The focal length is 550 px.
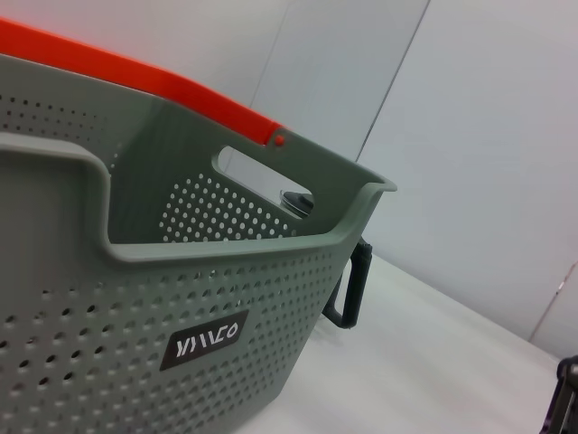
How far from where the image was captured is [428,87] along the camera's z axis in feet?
2.995

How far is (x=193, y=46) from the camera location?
58.1cm

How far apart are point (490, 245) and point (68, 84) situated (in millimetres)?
696

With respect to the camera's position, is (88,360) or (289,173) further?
(289,173)

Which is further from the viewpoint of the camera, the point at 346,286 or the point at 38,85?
the point at 346,286

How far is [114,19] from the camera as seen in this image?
0.464 meters

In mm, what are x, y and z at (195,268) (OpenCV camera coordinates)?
(-38, 21, 237)

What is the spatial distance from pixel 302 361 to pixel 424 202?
507 millimetres

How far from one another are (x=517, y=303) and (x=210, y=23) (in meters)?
0.633

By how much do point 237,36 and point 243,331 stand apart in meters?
0.439

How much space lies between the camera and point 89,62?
0.436m

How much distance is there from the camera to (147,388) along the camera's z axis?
256 mm

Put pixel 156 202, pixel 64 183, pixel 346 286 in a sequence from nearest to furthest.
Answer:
pixel 64 183 < pixel 156 202 < pixel 346 286

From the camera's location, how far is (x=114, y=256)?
19.3cm

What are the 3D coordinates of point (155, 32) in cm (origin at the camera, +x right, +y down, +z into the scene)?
(-12.0, -17.7, 52.0)

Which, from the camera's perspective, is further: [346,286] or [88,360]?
[346,286]

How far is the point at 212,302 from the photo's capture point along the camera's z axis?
0.265 meters

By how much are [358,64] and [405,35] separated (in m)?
0.114

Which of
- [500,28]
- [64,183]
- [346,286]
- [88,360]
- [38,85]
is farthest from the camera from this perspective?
[500,28]

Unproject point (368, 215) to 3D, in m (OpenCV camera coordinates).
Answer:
(0.058, -0.003, 0.374)

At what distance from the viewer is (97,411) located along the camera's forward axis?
23.6cm

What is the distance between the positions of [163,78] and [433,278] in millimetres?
618

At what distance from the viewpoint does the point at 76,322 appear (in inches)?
8.00
